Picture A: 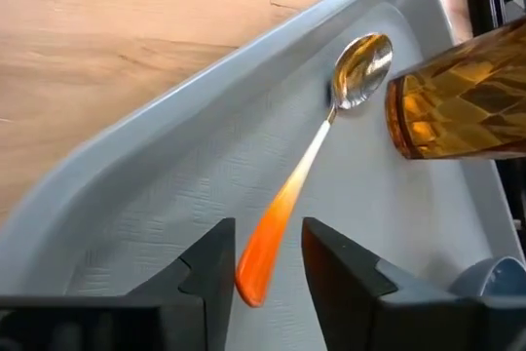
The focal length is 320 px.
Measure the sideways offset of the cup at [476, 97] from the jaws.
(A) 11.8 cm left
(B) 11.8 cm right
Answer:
B
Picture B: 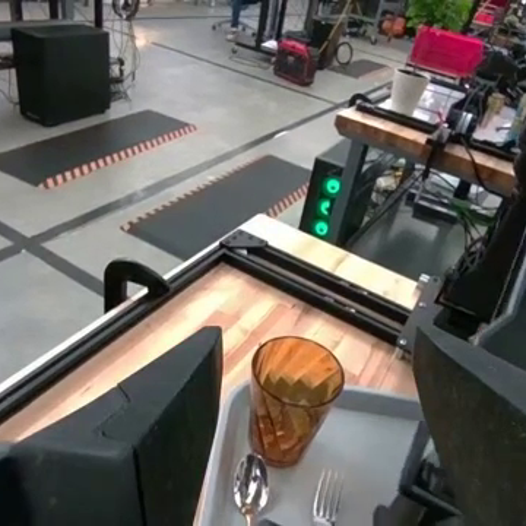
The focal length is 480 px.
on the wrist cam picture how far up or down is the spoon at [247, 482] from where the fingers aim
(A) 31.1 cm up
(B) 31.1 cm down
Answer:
B
